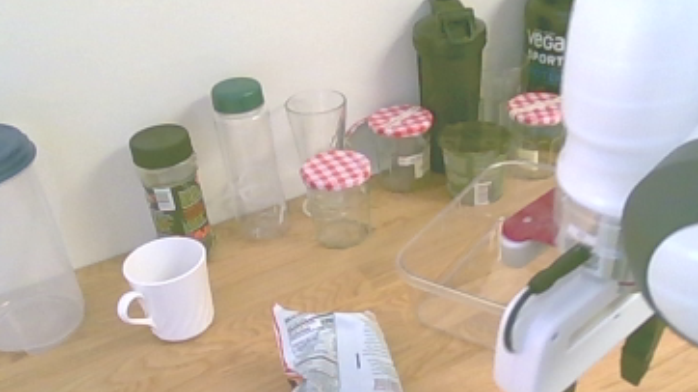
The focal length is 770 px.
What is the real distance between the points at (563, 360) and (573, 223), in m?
0.09
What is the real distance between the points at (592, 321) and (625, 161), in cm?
11.7
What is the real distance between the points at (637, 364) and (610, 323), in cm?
12.4
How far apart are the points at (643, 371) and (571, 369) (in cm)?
13.8
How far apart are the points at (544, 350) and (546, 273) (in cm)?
4.4
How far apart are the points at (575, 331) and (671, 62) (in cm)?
17.0
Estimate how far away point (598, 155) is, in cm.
39.4
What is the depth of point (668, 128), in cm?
36.9
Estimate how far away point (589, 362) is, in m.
0.49
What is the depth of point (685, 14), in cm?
33.5
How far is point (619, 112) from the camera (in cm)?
37.0
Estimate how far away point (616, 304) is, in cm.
47.6
